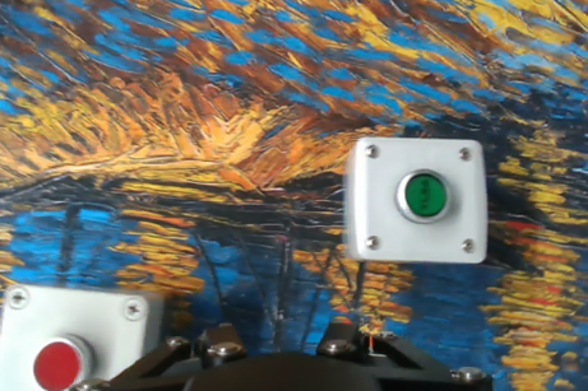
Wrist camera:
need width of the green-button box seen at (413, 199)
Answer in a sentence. For the green-button box seen at (413, 199), the width is 2 cm.
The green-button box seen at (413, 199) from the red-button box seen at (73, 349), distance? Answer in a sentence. A string stretched from the green-button box seen at (413, 199) to the red-button box seen at (73, 349) would measure 19 cm.
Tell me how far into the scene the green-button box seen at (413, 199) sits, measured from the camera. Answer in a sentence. The camera is separated from the green-button box seen at (413, 199) by 31 cm.
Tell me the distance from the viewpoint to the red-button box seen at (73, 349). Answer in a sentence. The photo places the red-button box seen at (73, 349) at a depth of 28 cm.
